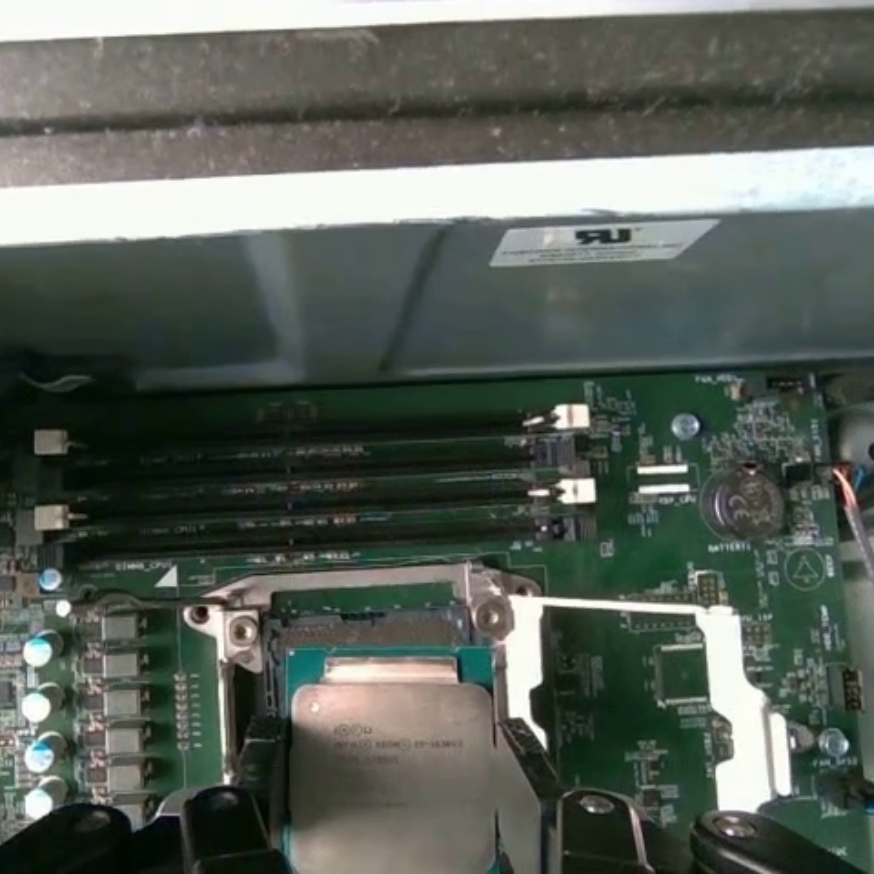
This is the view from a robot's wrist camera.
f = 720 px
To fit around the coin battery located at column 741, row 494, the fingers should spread 2.4 cm.
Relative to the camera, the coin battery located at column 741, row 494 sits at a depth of 20.8 cm.
